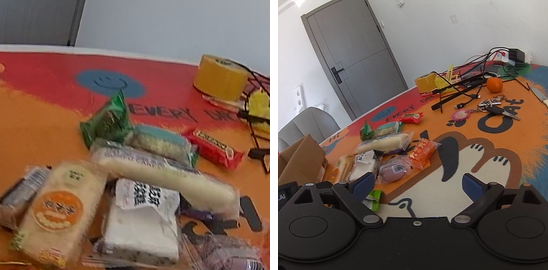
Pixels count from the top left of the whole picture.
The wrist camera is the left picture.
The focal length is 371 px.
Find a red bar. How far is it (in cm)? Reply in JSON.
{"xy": [215, 148], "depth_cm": 37.3}
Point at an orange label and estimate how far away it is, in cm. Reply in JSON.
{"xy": [60, 216], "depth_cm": 22.2}
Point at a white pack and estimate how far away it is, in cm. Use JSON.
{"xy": [142, 230], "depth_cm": 24.3}
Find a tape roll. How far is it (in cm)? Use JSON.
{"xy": [220, 76], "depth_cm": 52.2}
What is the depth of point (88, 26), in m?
1.843
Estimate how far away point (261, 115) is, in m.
0.496
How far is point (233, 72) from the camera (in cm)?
51.7
